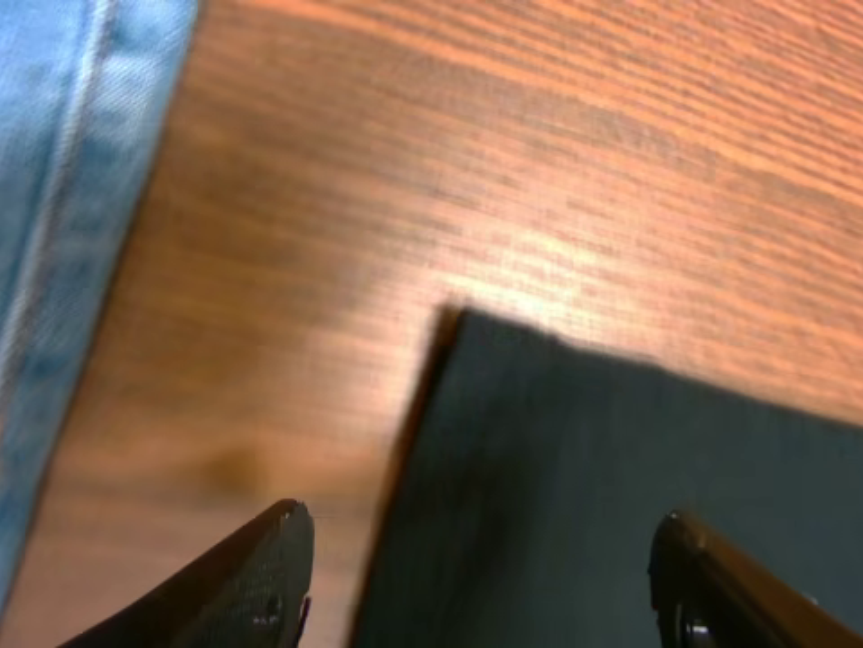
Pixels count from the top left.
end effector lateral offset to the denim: Left by 78 mm.
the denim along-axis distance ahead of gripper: 42 mm.
